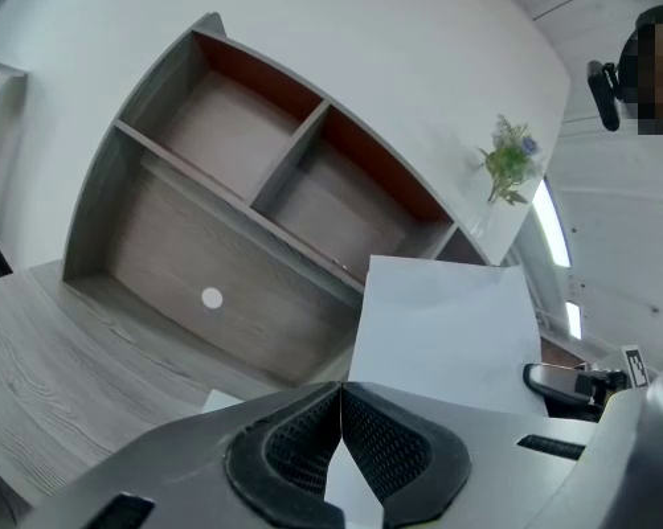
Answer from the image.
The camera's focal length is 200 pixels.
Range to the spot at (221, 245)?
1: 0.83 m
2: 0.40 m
2

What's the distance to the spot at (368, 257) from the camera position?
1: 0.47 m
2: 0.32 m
1

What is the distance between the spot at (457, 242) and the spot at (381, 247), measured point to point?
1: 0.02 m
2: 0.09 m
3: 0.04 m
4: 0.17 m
4

